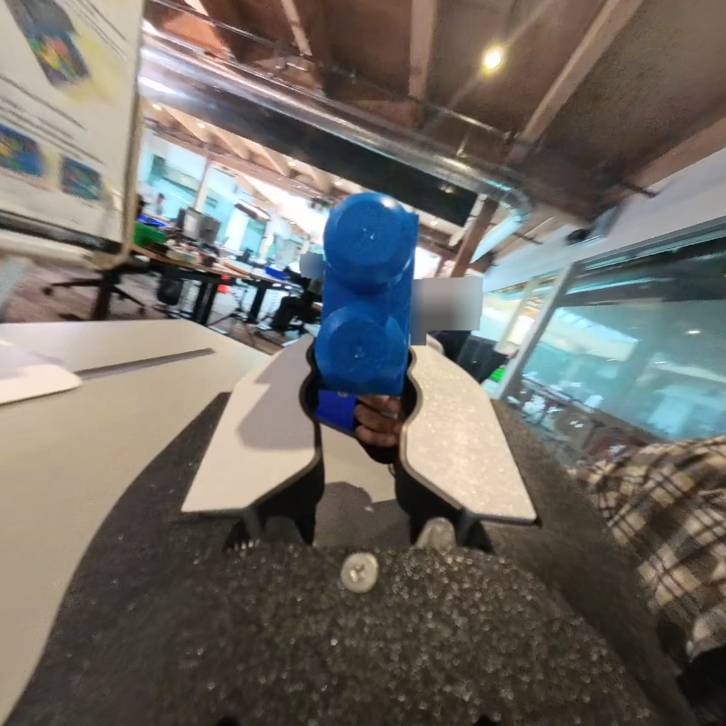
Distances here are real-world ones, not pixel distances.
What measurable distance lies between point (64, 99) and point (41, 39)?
41mm

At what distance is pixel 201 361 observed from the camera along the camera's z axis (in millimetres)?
606

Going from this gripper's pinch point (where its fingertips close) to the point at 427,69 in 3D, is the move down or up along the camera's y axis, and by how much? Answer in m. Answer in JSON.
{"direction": "up", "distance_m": 2.651}

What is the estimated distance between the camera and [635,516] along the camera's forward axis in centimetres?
33.5

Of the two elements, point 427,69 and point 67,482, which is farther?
point 427,69

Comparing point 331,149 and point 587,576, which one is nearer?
point 587,576

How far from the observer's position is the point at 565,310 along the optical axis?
365.2 centimetres

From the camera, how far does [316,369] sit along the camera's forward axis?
111 millimetres

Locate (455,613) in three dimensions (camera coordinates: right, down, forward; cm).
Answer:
(1.4, 3.7, 4.5)

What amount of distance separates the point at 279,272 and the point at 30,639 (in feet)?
14.998

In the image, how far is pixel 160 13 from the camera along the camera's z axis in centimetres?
372.4

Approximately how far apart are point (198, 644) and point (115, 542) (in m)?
0.028

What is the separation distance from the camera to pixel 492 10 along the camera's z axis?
238.5cm

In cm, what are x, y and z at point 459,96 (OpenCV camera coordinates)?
(100.9, -277.7, 318.0)

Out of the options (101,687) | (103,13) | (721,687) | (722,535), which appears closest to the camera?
(101,687)

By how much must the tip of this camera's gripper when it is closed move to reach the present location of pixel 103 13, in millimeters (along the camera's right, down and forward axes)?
(-269, -353, 173)

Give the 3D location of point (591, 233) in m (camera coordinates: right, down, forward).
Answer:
(2.680, -1.511, 3.565)

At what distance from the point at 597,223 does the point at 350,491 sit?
4.572m

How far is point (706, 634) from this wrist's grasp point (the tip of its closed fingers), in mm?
368

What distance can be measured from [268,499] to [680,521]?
0.430 meters

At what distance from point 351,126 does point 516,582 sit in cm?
445.5

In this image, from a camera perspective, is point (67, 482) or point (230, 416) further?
point (67, 482)

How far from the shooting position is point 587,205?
11.946 feet

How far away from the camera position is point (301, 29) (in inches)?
114.32

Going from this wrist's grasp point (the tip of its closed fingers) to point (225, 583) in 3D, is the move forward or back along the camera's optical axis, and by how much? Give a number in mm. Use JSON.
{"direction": "back", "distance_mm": 96}

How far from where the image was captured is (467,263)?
3.962m

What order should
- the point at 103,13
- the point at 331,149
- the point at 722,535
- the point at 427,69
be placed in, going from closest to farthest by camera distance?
1. the point at 722,535
2. the point at 103,13
3. the point at 427,69
4. the point at 331,149
